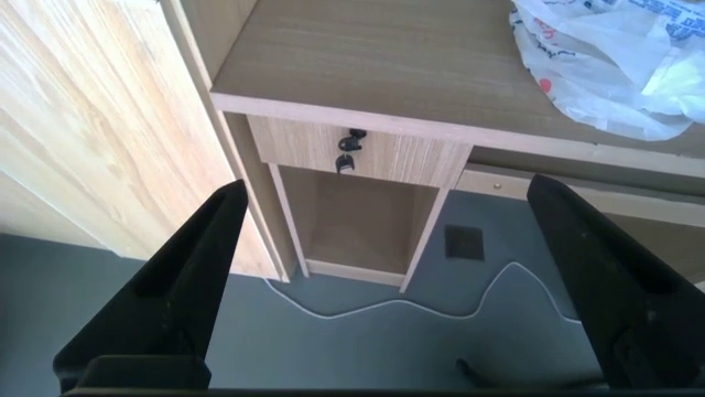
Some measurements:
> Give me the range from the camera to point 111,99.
The depth is 42.8cm.
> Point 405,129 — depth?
41.4cm, roughly.
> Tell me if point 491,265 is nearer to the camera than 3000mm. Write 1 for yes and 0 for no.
1
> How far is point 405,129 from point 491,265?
Approximately 77.7cm.
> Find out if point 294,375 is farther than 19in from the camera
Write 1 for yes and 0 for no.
1
